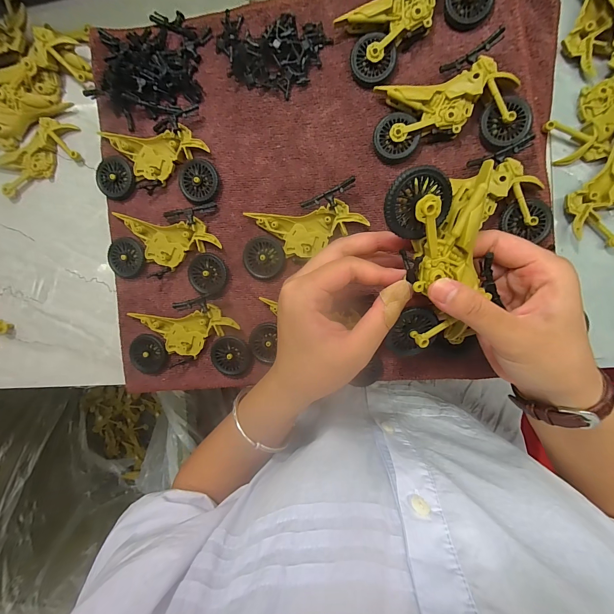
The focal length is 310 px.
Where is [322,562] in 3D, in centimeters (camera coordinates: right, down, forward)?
(0.8, 13.0, 15.7)

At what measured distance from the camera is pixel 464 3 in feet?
0.797

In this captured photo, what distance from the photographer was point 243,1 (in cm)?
27.5

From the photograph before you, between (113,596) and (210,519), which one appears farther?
(210,519)

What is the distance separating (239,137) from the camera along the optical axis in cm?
27.8

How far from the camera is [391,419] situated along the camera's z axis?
0.932ft

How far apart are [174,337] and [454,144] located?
0.985 ft

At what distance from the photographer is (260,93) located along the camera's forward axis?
0.272 m

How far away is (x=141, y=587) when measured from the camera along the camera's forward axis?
0.159 metres

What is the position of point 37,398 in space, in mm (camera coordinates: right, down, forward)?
(-536, 183, 612)

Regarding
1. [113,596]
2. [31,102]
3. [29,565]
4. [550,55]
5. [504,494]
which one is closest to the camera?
[113,596]

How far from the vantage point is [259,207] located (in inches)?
11.06

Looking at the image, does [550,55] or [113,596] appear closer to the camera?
[113,596]

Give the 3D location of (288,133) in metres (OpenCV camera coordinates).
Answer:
(-0.016, -0.154, 0.273)

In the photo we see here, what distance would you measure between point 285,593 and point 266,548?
0.024 m

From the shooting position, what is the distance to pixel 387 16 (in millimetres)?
241

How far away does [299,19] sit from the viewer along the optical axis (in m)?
0.264

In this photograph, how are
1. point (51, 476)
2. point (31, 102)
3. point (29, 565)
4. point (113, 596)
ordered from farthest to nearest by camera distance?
point (51, 476) > point (29, 565) > point (31, 102) > point (113, 596)

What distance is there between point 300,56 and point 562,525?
1.235ft

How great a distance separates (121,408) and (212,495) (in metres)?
0.632

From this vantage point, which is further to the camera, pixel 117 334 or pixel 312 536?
pixel 117 334

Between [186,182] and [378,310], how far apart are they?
0.212 m
